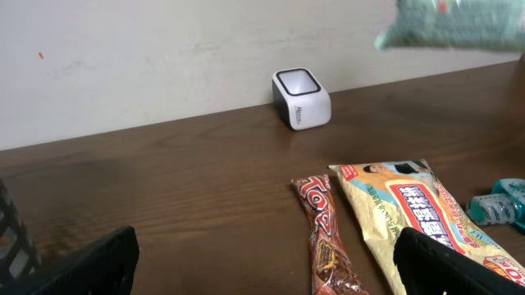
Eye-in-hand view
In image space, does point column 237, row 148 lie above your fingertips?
yes
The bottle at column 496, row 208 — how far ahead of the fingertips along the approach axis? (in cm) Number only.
15.8
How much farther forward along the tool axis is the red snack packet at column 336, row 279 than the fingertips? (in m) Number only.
0.088
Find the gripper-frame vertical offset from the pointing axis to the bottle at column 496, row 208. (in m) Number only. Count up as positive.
-0.112
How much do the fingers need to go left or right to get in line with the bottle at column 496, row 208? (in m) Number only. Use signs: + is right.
+0.252
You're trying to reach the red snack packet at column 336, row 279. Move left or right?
right
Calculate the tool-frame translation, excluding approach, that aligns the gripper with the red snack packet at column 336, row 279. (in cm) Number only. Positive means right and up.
(+6.4, -13.6)
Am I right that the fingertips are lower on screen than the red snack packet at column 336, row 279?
no
